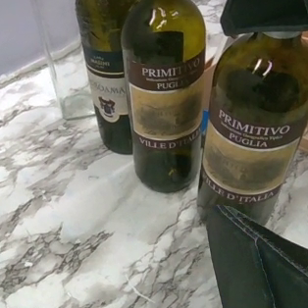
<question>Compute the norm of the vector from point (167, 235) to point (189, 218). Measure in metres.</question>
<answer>0.031</answer>
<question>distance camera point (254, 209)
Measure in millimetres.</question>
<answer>397</answer>
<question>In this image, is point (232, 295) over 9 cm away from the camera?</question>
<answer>Yes</answer>
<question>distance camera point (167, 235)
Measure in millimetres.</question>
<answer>441</answer>
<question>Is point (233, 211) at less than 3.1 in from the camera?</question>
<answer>No</answer>
